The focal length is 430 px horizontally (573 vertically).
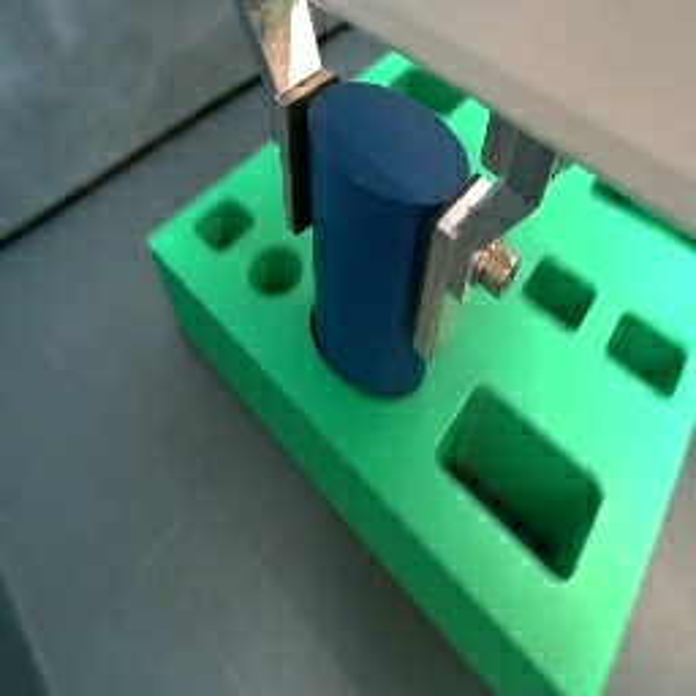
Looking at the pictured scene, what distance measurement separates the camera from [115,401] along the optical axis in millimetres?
229

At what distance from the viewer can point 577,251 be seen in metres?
0.205

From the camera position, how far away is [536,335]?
18.1 cm

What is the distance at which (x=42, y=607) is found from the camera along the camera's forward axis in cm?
18.0

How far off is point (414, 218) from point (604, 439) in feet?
0.341

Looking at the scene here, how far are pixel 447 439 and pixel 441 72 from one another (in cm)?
11.9

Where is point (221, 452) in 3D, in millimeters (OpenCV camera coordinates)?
(-59, 38, 213)

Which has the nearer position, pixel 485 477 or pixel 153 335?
pixel 485 477

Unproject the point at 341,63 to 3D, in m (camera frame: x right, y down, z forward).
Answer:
(0.001, -0.205, 0.403)

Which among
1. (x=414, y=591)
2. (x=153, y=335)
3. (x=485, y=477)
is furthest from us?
(x=153, y=335)

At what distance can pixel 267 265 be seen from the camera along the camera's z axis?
21.7cm

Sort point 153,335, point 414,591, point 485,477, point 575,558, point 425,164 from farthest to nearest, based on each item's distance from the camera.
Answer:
point 153,335 → point 485,477 → point 414,591 → point 575,558 → point 425,164

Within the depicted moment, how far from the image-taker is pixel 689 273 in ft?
0.647

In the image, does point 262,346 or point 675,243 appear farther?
point 675,243

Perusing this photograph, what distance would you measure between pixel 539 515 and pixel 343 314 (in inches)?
4.38

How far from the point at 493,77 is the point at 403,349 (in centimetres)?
8.9

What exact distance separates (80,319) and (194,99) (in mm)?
177

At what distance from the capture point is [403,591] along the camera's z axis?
0.179 metres

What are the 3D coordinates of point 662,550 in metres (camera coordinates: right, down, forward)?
(0.141, 0.065, 0.184)

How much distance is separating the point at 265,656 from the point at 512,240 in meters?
0.180

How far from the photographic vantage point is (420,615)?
174mm

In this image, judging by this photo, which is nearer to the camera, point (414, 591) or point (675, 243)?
point (414, 591)

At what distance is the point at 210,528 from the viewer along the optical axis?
0.639 ft
